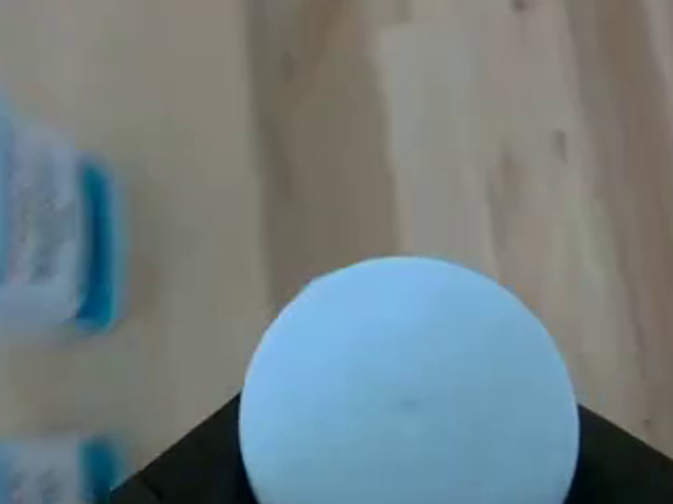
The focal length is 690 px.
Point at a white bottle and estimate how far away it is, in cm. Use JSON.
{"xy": [408, 431], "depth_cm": 7.9}
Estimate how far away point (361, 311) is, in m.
0.083
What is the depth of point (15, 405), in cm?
37.0
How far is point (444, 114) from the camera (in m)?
0.346
